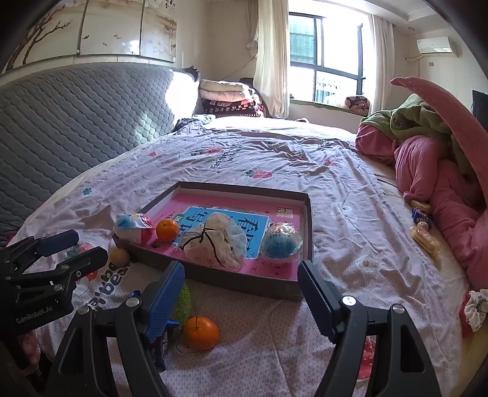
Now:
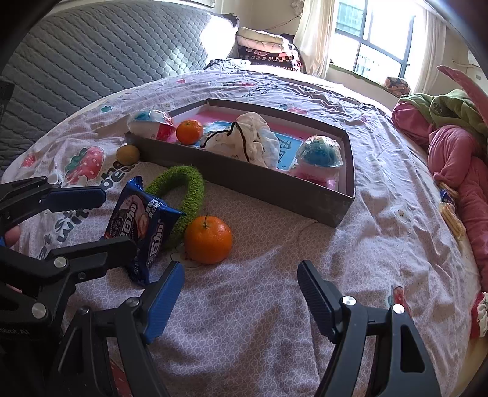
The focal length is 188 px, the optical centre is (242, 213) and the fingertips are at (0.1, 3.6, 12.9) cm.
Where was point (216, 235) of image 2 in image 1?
[206, 332]
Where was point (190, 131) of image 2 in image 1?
[168, 232]
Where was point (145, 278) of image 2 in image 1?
[161, 364]
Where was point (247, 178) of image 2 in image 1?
[222, 278]
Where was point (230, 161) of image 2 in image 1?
[206, 268]
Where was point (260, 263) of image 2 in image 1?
[241, 345]
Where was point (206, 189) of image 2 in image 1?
[192, 291]
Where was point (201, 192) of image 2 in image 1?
[188, 299]
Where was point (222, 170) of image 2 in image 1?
[201, 274]
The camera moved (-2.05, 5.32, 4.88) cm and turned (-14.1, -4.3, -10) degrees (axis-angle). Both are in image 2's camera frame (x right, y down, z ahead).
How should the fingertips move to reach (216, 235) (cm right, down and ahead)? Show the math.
In image 1: (206, 332)
Lens distortion: too large to triangulate
Depth by eye ~ 13.4 cm
Right of the camera = (x - centre x) * depth / focal length = (216 - 242) * 13.4 / 188 = -1.9 cm
Down from the camera = (y - centre y) * depth / focal length = (235 - 213) * 13.4 / 188 = 1.6 cm
From the fingertips = (right, down, depth) - fingertips = (-1.9, 1.6, 13.4) - (0.1, 3.6, 12.9) = (-2.0, -2.0, 0.5) cm
Between the fingers? no
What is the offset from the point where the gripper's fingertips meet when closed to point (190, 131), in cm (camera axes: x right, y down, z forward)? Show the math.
In image 1: (168, 232)
Lens distortion: too large to triangulate
Depth by eye ~ 23.3 cm
Right of the camera ~ -7.0 cm
Down from the camera ~ -11.2 cm
From the fingertips = (right, down, depth) - fingertips = (-7.0, -11.2, 23.3) - (0.1, 3.6, 12.9) = (-7.1, -14.8, 10.4) cm
Between the fingers? no
